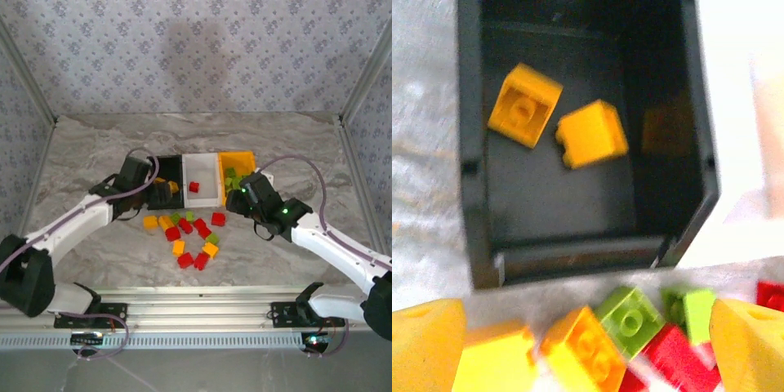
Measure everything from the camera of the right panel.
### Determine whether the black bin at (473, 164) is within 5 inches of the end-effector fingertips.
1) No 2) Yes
2

